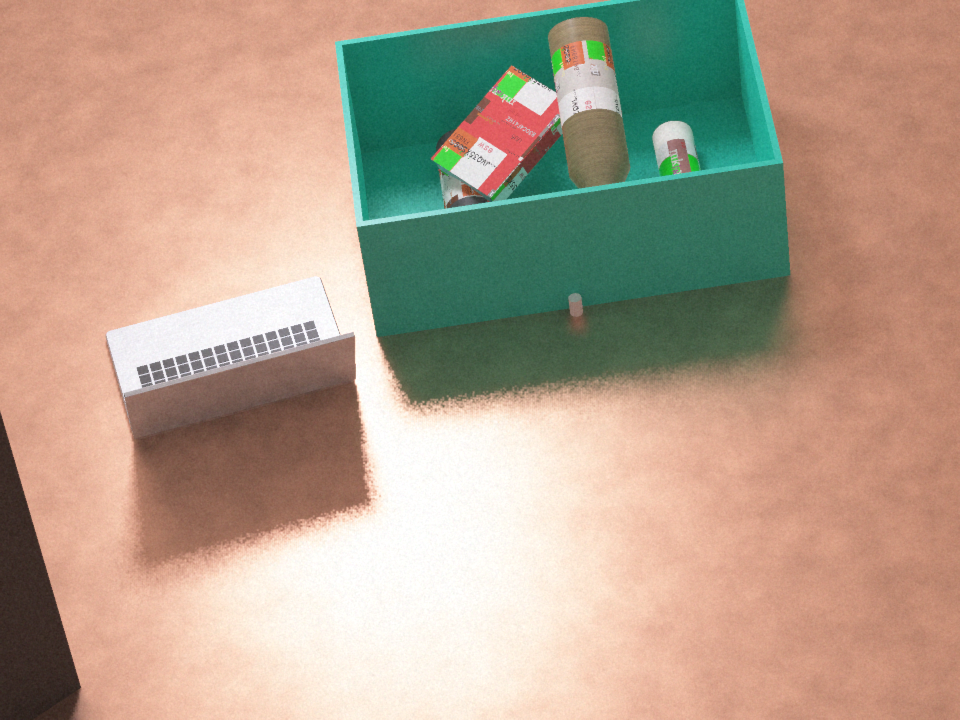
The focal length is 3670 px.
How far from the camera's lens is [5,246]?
5475mm

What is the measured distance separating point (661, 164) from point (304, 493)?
29.94 inches

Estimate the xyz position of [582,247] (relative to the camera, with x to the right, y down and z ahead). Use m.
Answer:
(0.145, -0.159, 5.174)

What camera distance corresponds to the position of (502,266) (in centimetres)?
518.4

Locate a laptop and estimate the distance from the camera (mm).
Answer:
(226,345), 5262 mm

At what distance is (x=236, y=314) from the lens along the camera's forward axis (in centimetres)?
530.4

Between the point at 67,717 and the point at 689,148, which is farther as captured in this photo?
the point at 689,148

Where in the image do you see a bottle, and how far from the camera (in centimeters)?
(588,102), 522.4 centimeters

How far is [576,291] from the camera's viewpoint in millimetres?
5234

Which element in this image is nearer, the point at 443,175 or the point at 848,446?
the point at 848,446

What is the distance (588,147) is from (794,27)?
1.916 feet

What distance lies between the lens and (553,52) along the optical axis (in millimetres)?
5296

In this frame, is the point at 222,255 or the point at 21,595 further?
the point at 222,255

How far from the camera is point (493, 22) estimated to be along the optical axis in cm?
537.4

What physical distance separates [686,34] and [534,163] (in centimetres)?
31.6

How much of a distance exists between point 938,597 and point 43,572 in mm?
1166

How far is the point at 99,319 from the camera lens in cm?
534.4

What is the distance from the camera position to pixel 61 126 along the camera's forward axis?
5.65 metres

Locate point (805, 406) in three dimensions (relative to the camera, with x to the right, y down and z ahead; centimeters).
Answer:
(45.0, 6.4, 507.4)
